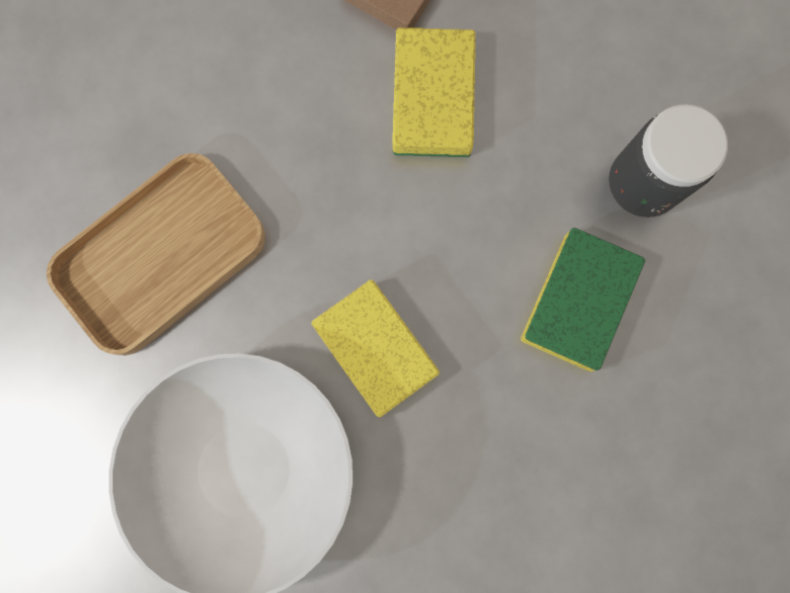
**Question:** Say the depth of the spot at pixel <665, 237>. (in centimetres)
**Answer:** The depth is 68.5 cm.

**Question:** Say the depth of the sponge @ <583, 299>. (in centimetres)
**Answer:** The depth is 65.1 cm.

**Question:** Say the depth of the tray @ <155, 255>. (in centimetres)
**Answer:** The depth is 68.3 cm.

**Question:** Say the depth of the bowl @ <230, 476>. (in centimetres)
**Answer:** The depth is 65.7 cm.

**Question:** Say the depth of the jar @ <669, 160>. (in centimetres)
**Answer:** The depth is 58.4 cm.

